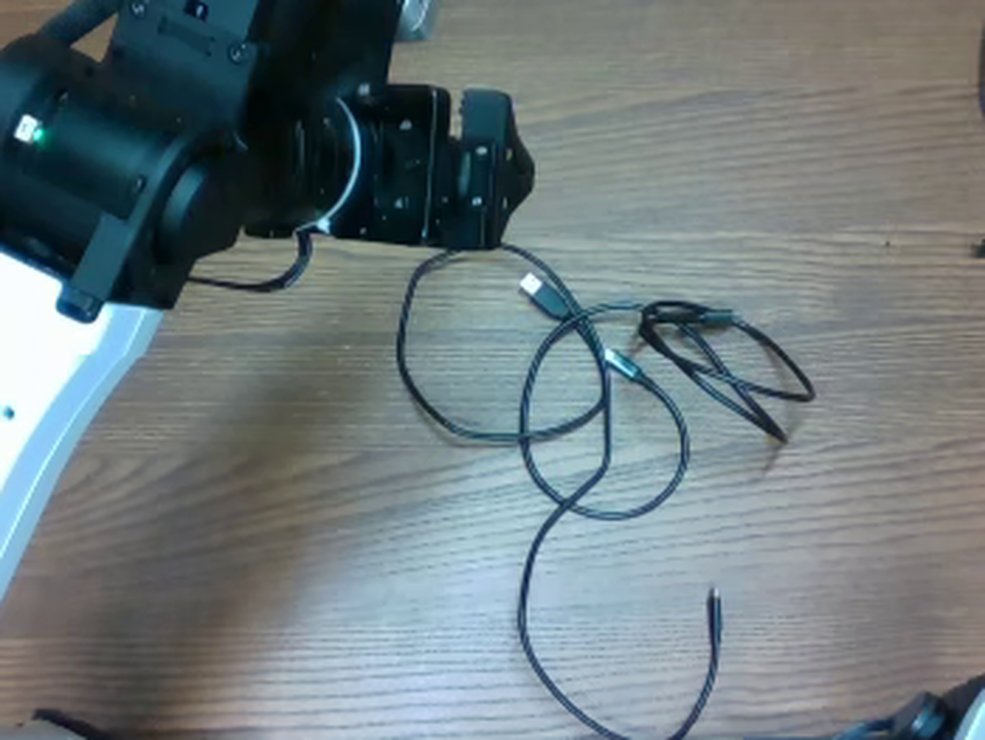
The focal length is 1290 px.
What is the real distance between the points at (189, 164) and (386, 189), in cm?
15.4
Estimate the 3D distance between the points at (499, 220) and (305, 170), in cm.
9.2
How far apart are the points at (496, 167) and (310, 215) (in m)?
0.08
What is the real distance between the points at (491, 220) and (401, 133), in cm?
5.1
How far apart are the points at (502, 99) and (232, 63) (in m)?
0.14
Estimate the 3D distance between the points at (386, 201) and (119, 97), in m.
0.17
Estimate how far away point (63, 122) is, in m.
0.37
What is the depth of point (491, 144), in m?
0.52
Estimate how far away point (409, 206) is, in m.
0.52
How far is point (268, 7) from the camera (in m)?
0.43
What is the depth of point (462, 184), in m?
0.53
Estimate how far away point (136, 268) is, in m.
0.38
